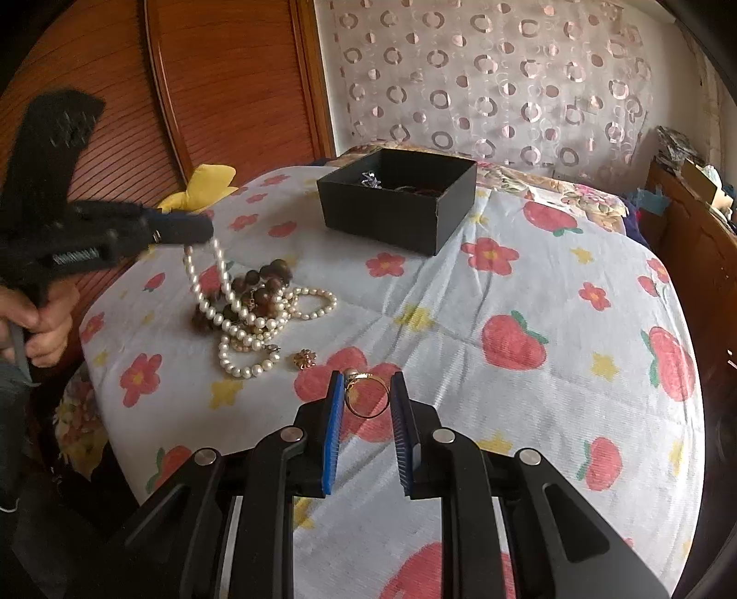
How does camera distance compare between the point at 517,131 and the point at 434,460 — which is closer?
the point at 434,460

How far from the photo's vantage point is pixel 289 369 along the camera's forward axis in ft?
0.581

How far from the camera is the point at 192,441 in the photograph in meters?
0.142

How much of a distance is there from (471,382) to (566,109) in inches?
80.79

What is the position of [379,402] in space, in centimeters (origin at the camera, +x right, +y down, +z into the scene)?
(0.7, 5.2, 15.5)

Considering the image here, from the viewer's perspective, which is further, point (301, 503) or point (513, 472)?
point (301, 503)

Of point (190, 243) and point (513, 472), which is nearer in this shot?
point (513, 472)

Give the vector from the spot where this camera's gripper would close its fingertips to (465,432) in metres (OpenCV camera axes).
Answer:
(0.052, 0.029, 0.008)

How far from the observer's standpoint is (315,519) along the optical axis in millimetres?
112

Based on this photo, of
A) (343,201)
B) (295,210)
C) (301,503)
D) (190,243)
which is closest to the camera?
(301,503)

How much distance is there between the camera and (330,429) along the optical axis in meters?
0.081

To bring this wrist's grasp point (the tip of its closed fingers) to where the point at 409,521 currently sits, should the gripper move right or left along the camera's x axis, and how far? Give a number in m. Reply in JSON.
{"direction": "right", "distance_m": 0.019}

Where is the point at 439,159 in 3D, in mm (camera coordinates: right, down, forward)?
(83, -174, 285)

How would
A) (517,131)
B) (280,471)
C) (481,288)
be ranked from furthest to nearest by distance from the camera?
(517,131), (481,288), (280,471)

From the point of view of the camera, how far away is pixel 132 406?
0.159m

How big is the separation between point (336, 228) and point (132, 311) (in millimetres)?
253

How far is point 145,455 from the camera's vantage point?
0.132 meters

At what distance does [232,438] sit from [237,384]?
3.9cm

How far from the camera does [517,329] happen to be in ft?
0.590

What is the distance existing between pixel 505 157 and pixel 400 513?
6.996 ft

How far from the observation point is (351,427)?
14.6 centimetres

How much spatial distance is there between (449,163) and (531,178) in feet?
3.452

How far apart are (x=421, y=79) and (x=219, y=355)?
2123mm

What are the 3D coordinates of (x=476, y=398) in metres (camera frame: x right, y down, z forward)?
(0.063, 0.051, 0.150)

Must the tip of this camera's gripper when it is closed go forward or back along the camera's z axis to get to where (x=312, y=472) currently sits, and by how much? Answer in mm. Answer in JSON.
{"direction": "back", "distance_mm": 64}

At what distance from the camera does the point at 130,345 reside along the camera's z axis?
204 mm

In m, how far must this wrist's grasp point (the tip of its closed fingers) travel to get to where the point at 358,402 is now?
0.033
